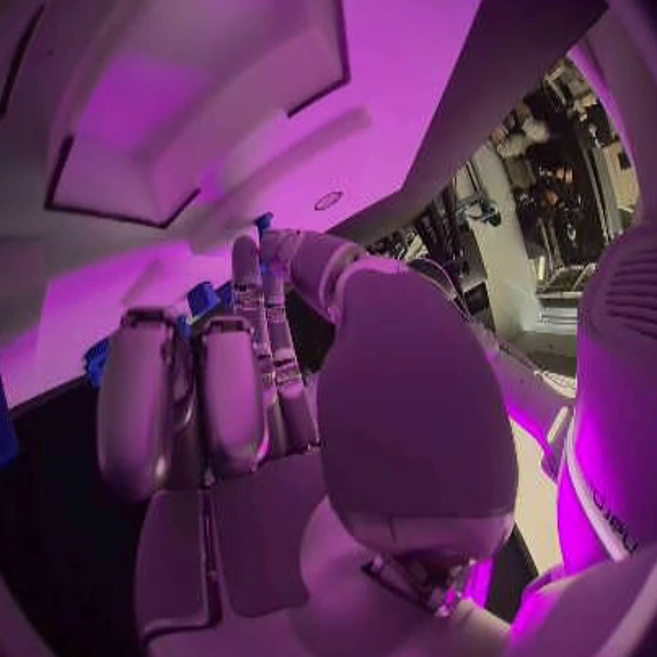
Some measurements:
pixel (377,114) range from camera:
9 centimeters
range to pixel (176,106):
3 centimeters
nearer item, pixel (379,204) vs pixel (460,263):
Pixel (379,204)
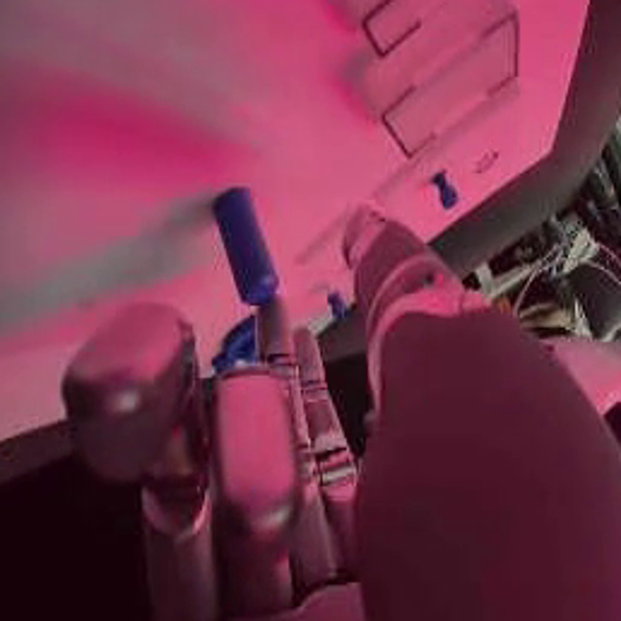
pixel (237,253) range from camera:
13 centimeters
range to pixel (607,225):
47 centimeters
nearer item, pixel (198,172) vs pixel (497,222):
Pixel (198,172)
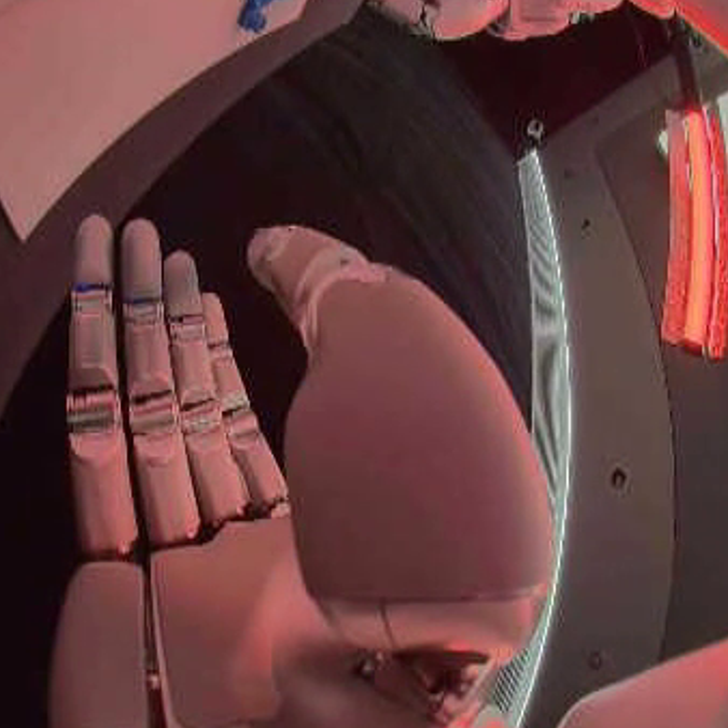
pixel (54,300) range from camera:
14 centimeters
range to pixel (173,164):
23 centimeters
nearer item, pixel (212,126) vs pixel (160,89):
Pixel (160,89)
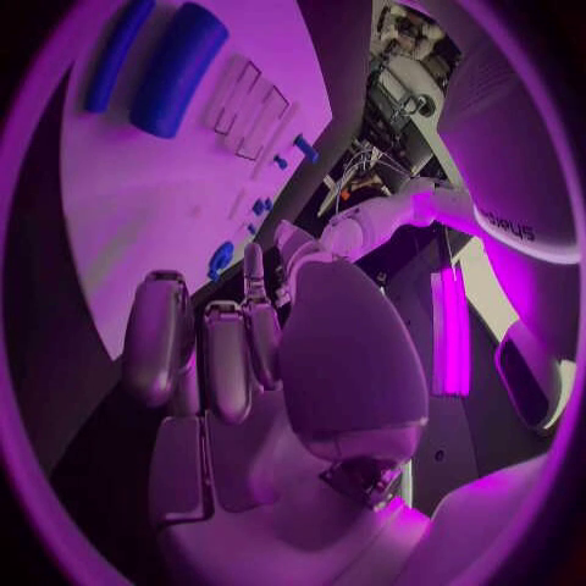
pixel (366,120) range from camera:
46 centimeters
range to pixel (194,281):
29 centimeters
nearer item, pixel (150,216) vs pixel (199,219):
Pixel (150,216)
